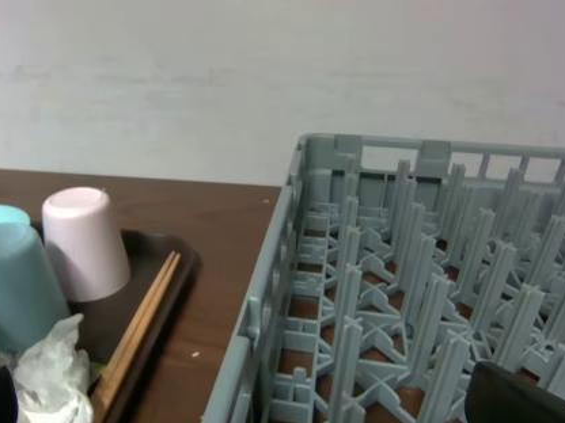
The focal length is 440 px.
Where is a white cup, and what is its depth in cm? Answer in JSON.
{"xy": [79, 218], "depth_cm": 35.5}
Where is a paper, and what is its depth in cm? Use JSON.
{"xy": [49, 370], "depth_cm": 27.4}
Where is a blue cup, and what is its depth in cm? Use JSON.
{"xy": [16, 305], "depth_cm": 31.2}
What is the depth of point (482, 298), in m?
0.34
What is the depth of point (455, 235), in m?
0.45
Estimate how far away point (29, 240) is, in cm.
31.4
